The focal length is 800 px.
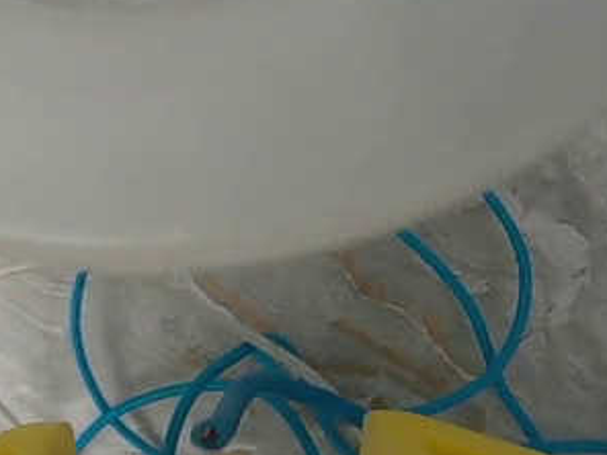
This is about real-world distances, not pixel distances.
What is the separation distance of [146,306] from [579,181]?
0.078m

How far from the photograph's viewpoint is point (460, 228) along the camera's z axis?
0.142 meters

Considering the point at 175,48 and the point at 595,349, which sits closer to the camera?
the point at 175,48

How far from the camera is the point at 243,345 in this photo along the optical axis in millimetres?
143

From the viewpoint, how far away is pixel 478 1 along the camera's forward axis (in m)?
0.037

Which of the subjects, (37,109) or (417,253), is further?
(417,253)

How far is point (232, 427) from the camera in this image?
142 mm

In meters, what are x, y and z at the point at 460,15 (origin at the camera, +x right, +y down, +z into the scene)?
(0.007, -0.010, 0.037)

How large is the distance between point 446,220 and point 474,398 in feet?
0.099

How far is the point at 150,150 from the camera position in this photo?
37 millimetres

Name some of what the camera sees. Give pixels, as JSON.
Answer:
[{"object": "blue cable", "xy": [208, 433]}]

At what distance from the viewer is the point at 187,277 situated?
14.3 centimetres

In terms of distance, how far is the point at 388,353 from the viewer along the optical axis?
14.2 centimetres

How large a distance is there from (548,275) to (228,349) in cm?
5.6

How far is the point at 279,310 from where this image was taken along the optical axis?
0.467 ft

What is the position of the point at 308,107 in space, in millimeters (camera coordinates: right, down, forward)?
(0, -6, 37)

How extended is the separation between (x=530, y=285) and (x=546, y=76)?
0.358 feet
